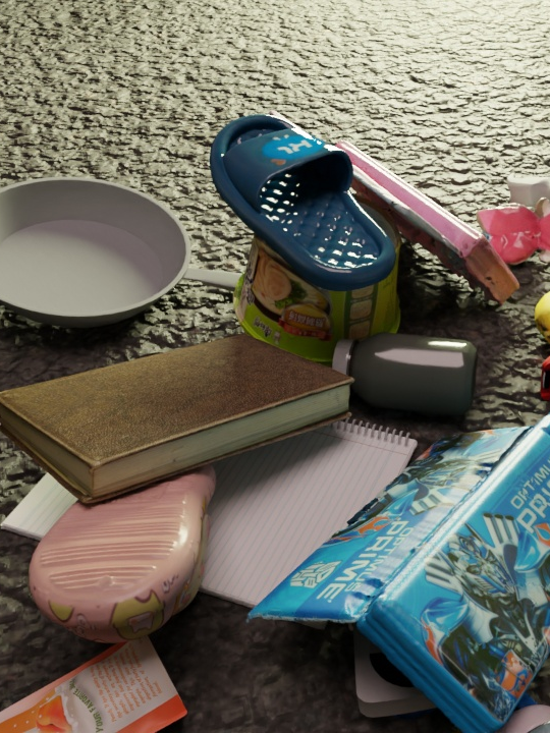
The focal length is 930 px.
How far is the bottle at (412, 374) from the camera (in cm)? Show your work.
Edges: (331, 365), (474, 380)
Actual size ≈ 11.2 cm
Size in pixels = √((474 - 331)² + (380 - 365)²) = 144 px
Depth = focal length × actual size / size in pixels = 930 × 11.2 / 144 = 72.3 cm
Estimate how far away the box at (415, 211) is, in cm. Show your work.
Edges: (334, 145), (514, 276)
Actual size ≈ 20.3 cm
Size in pixels = √((514 - 334)² + (276 - 145)²) = 223 px
Depth = focal length × actual size / size in pixels = 930 × 20.3 / 223 = 84.7 cm
